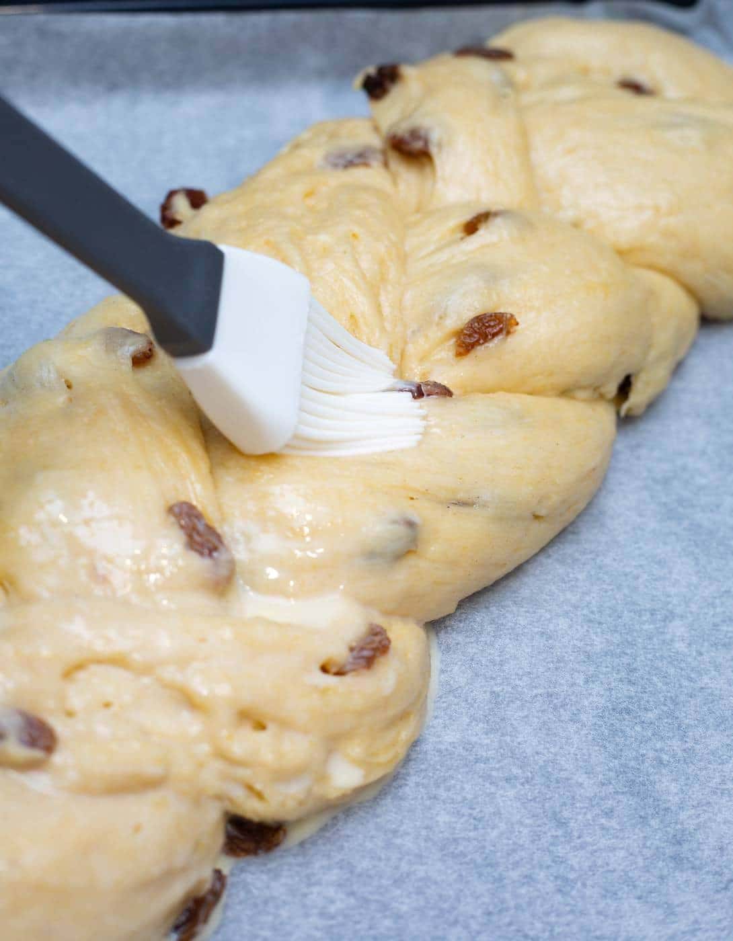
the white brush ferrule seen at (253, 353) range from camera - 26 centimetres
true width of the white silicone brush head seen at (294, 372) - 4 centimetres
the white brush ferrule seen at (253, 353) len - 3 centimetres
